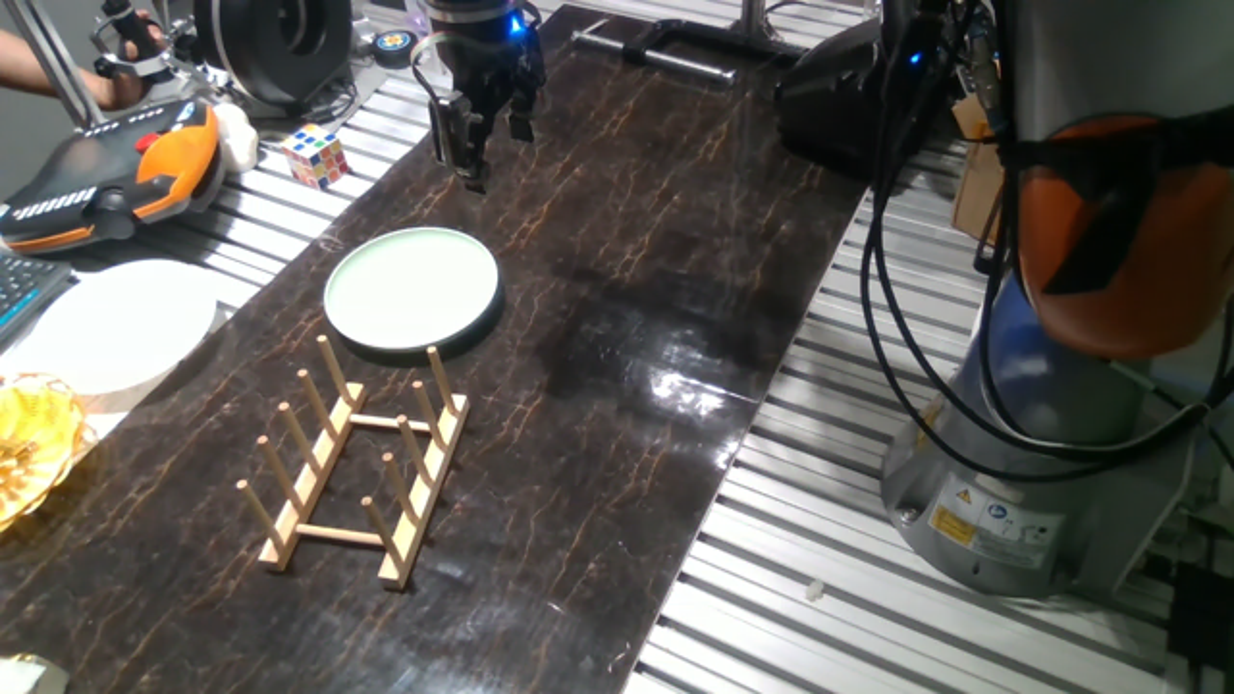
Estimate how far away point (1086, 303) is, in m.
0.49
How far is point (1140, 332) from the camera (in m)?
0.48
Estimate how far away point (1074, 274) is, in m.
0.49
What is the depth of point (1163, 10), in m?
0.42
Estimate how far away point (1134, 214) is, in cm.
46.1
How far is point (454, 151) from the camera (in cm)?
73.8
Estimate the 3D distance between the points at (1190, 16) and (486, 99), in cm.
50.5
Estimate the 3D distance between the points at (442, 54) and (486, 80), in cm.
4.1
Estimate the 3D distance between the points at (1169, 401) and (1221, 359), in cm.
3.9
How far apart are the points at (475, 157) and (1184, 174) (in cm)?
52.1
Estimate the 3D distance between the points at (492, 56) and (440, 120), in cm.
6.6
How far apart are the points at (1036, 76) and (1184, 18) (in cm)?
7.2
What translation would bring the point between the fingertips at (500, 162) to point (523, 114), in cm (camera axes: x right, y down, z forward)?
2.1, -4.6, 0.4
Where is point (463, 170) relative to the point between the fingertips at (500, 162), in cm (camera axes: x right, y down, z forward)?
-2.6, 1.7, -5.0
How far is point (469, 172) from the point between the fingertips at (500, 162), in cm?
6.1
